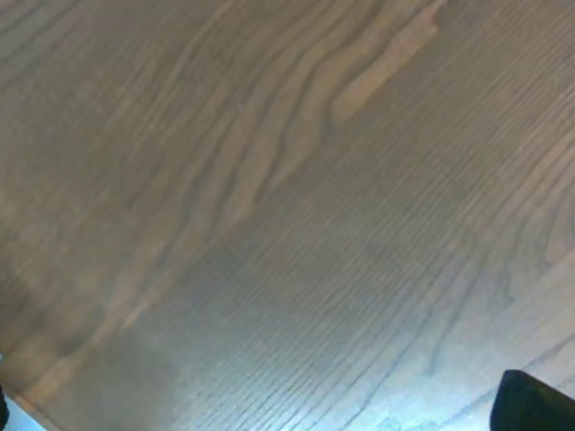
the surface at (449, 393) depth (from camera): 39 cm
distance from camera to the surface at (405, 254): 38 cm
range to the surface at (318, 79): 38 cm
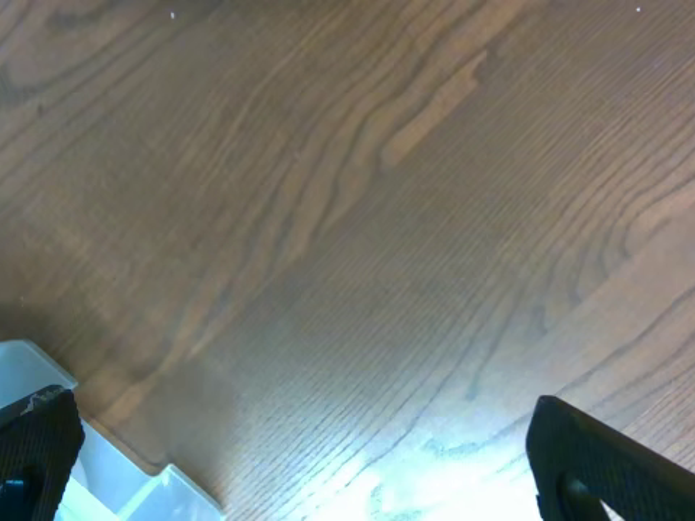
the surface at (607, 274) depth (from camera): 39 cm
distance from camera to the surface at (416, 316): 38 cm
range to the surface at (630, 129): 39 cm
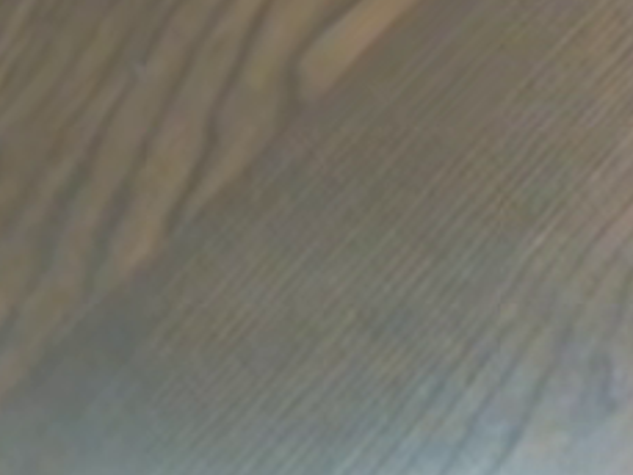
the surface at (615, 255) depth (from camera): 40 cm
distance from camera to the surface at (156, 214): 37 cm
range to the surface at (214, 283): 38 cm
